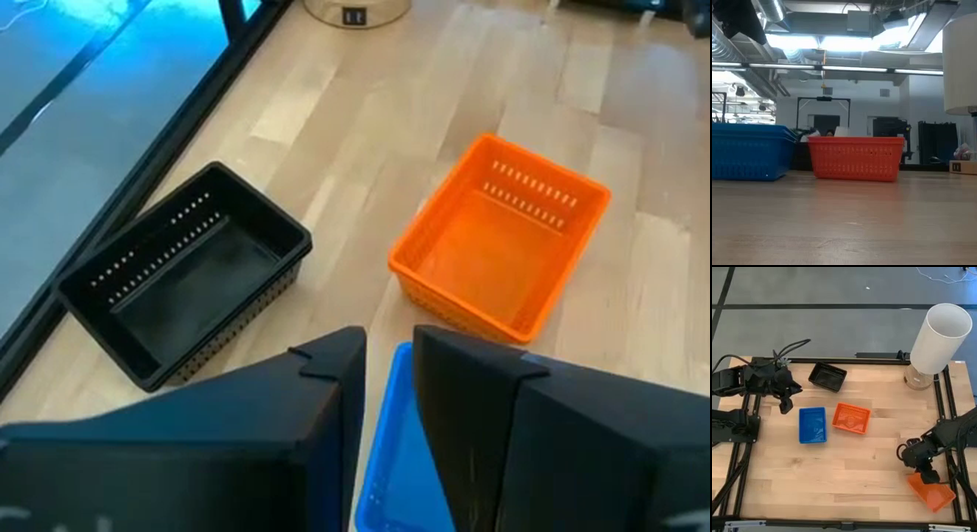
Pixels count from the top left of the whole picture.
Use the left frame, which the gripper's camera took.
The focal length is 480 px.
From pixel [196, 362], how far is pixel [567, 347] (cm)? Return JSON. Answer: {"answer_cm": 28.1}
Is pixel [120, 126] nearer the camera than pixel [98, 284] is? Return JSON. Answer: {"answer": false}
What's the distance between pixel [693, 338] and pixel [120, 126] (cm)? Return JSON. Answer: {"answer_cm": 188.7}
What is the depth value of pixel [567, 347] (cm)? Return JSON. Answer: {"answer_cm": 37.4}
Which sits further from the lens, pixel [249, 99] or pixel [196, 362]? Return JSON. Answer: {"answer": "pixel [249, 99]"}
